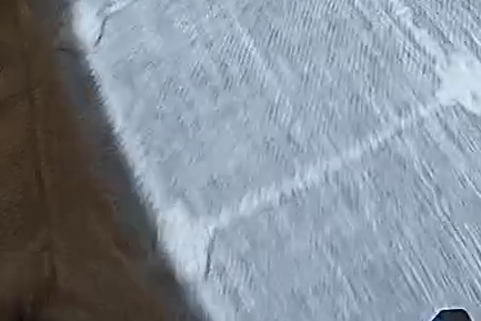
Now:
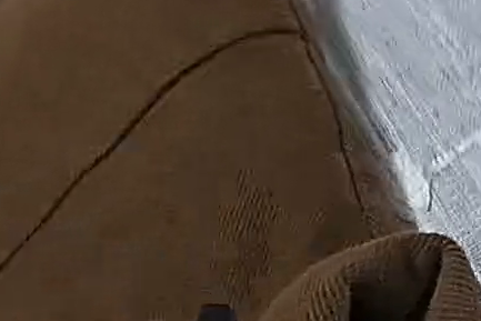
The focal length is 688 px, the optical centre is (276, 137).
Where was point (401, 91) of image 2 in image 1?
out of view
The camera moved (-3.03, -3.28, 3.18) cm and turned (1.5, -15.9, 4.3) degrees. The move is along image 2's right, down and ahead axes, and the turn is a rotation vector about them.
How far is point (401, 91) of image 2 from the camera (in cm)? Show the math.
In image 1: out of view, so can't triangulate
Depth by eye ≈ 16.0 cm
